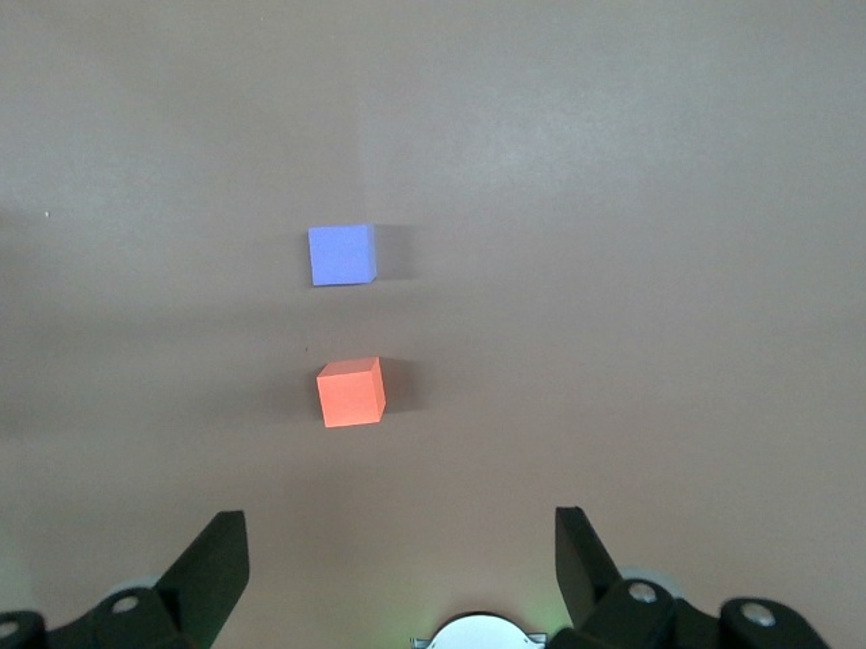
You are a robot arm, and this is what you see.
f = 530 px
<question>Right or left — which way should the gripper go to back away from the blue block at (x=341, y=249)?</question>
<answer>right</answer>
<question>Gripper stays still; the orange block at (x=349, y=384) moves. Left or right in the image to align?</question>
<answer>right</answer>
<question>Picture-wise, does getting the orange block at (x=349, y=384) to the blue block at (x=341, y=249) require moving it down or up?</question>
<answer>up</answer>
